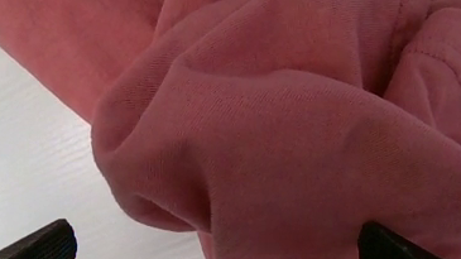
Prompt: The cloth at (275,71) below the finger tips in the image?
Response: No.

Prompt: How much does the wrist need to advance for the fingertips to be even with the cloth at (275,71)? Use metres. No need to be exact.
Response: About 0.03 metres.

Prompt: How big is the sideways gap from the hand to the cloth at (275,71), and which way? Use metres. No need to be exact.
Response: Right by 0.02 metres.

